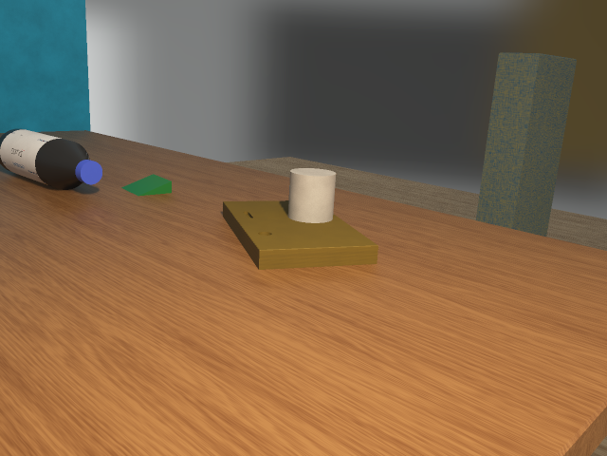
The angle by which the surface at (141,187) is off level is 19°.
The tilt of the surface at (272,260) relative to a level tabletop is 90°.
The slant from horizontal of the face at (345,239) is 0°.
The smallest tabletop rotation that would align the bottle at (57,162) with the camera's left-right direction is 42°.
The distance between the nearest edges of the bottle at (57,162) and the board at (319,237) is 18 centimeters.
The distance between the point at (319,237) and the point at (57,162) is 39 centimeters.
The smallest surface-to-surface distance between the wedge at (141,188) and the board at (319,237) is 14 centimeters.
